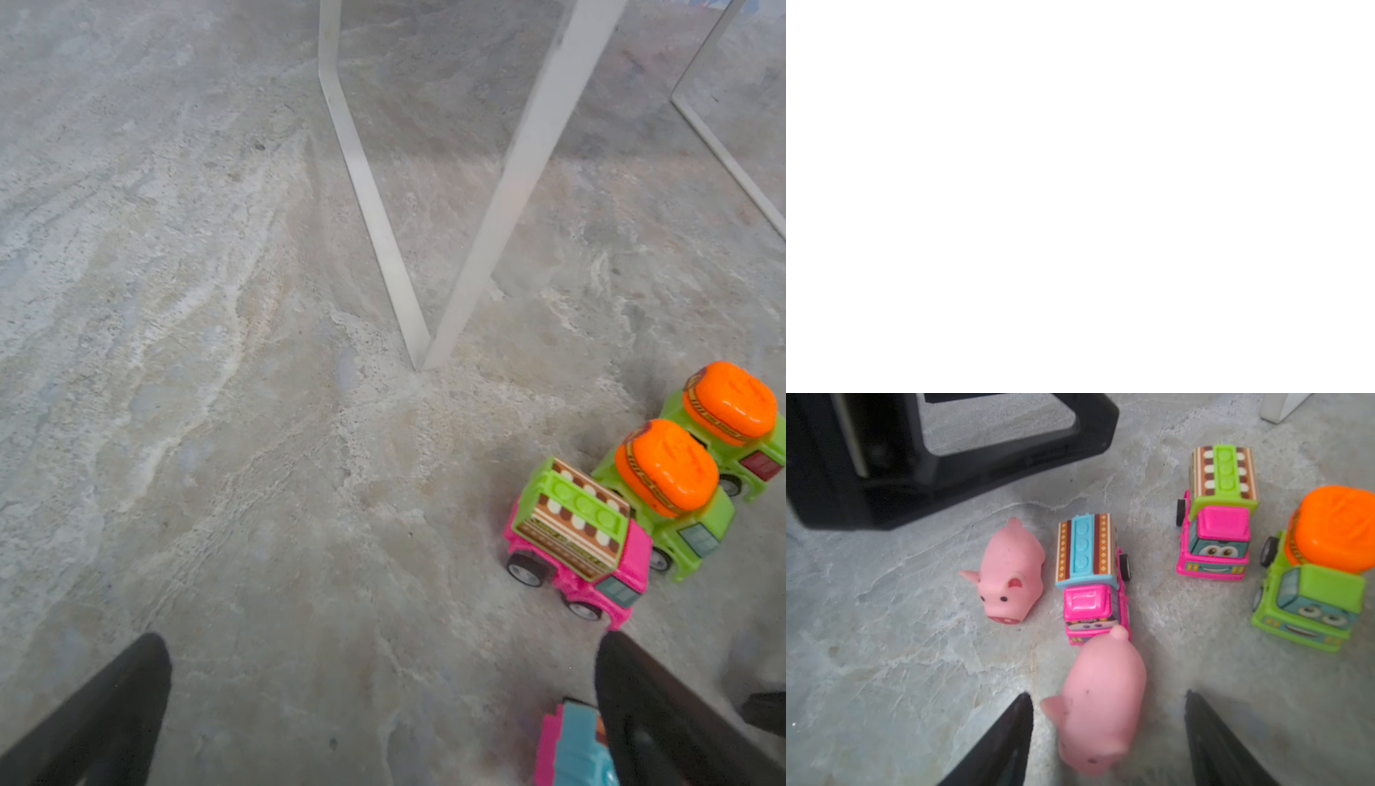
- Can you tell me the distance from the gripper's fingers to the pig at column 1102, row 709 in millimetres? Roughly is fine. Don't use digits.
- Twelve millimetres
